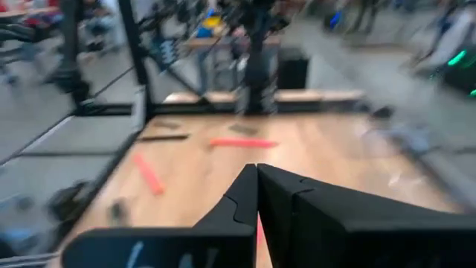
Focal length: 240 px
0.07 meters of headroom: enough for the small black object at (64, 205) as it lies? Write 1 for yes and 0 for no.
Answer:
1
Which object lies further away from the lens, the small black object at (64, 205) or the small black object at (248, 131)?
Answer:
The small black object at (248, 131)
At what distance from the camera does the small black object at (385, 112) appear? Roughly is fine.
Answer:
0.74 meters
